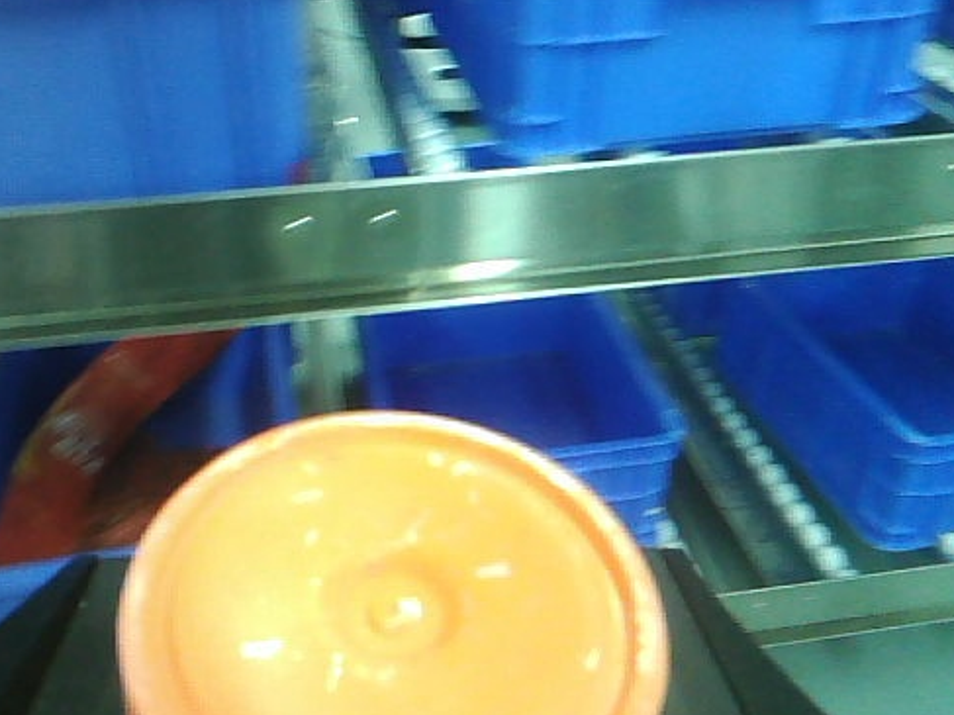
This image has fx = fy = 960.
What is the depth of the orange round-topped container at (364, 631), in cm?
8.4
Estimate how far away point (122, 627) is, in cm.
8.7
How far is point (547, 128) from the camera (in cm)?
71.2
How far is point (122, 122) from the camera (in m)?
0.590
